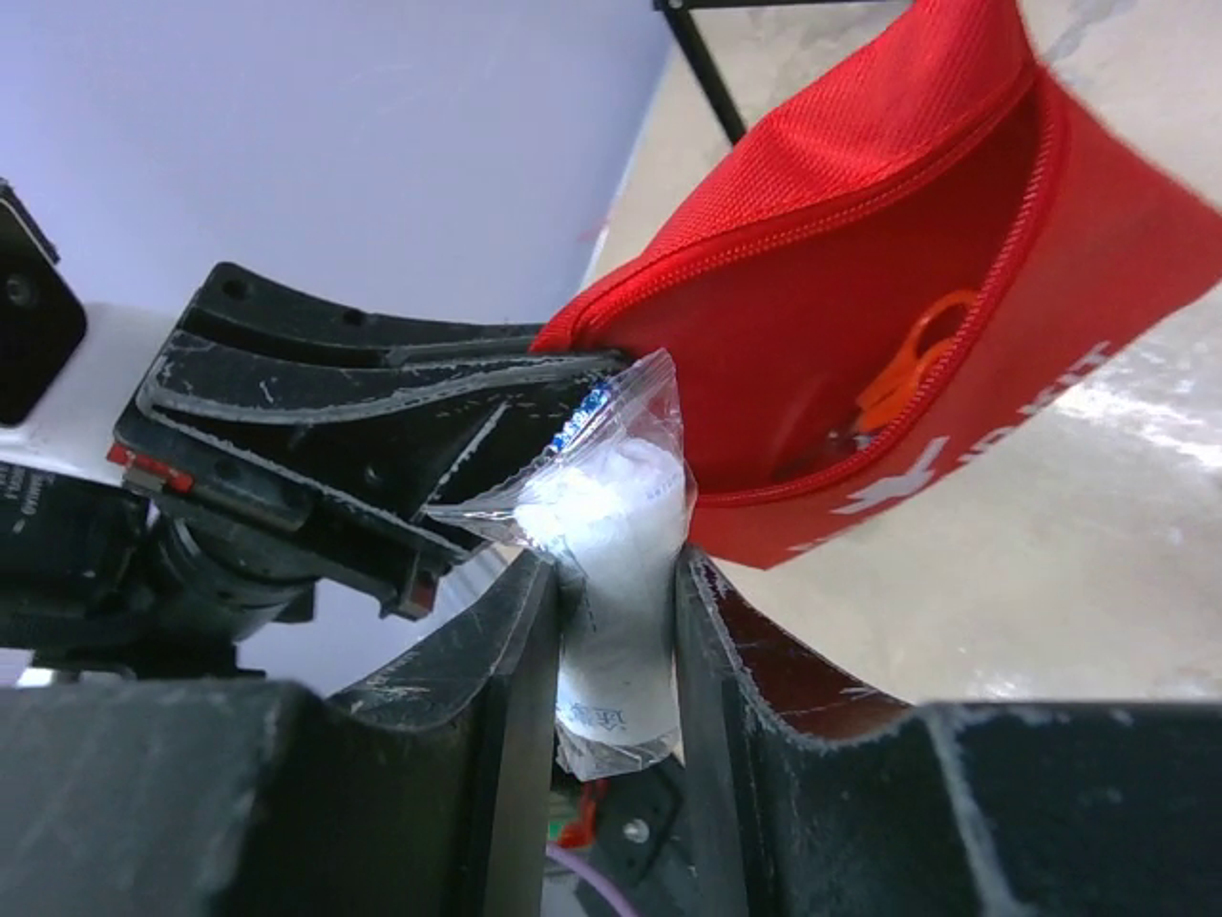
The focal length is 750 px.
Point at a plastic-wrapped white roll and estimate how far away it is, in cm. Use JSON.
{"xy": [604, 511], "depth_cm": 12.4}
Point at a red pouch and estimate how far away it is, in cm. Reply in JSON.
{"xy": [936, 170], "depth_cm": 13.8}
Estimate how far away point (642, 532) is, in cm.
12.5
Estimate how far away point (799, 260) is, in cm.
15.8
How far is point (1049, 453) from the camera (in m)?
0.326
